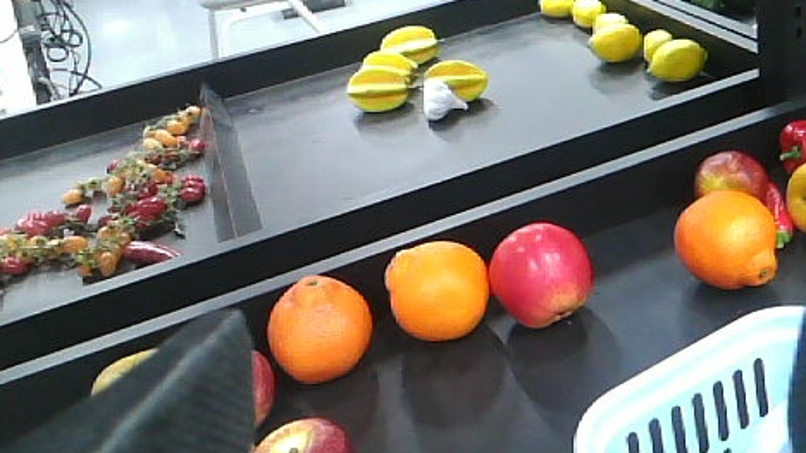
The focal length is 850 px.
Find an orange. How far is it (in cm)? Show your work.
Pixel: (322, 322)
Edges: (284, 294), (356, 366)
Size in pixels = √((356 - 284)² + (366 - 294)²) = 102 px
True size ≈ 9.0 cm
Distance from the camera = focal length · true size / size in pixels = 850 · 9.0 / 102 = 75.0 cm
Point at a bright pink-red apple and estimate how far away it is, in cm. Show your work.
Pixel: (539, 267)
Edges: (496, 296), (585, 251)
Size in pixels = √((585 - 496)² + (296 - 251)²) = 100 px
True size ≈ 9.0 cm
Distance from the camera = focal length · true size / size in pixels = 850 · 9.0 / 100 = 76.5 cm
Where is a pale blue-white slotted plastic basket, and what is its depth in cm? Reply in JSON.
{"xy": [677, 448], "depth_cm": 53.2}
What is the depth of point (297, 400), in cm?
75.8
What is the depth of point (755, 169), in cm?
87.8
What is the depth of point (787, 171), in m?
0.956
